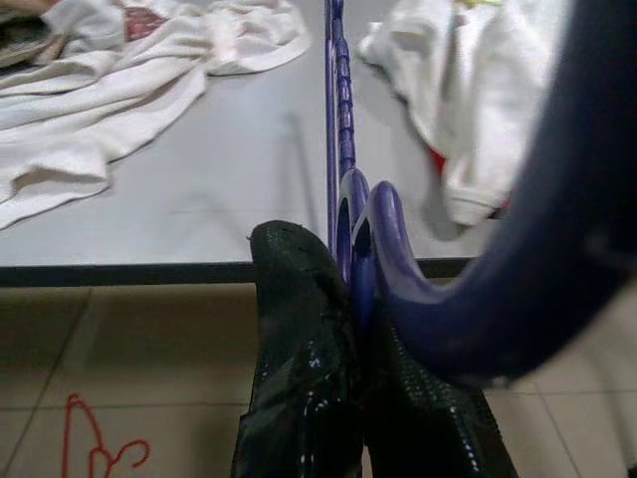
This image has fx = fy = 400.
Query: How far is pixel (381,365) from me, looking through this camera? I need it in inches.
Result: 2.5 in
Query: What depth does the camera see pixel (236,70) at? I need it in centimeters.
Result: 38.9 cm
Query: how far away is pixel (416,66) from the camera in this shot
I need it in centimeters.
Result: 34.6 cm
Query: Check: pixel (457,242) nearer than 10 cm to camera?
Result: no
